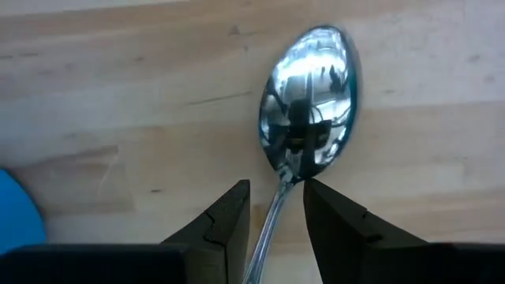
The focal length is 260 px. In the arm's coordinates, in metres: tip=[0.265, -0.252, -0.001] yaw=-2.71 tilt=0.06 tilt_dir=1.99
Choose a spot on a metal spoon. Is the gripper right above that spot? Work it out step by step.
Metal spoon: at (309, 99)
Where the gripper would land: (276, 178)
Error right in the picture ≈ 0.009 m
Error up in the picture ≈ 0.040 m
Picture right, in the arm's axes = (cos(yaw), sin(yaw)) = (cos(-2.71), sin(-2.71)) = (-0.908, -0.418)
Picture up, in the arm's axes = (-sin(yaw), cos(yaw)) = (0.418, -0.908)
Move = error right × picture right + error up × picture up = 0.009 × (-0.908, -0.418) + 0.040 × (0.418, -0.908) = (0.009, -0.040) m
New position = tip + move = (0.265, -0.252) + (0.009, -0.040) = (0.274, -0.292) m
Length of the move = √(0.009² + (-0.040)²) = 0.041 m
Lined up (within 0.02 m)? 0.041 ≥ 0.02, so no
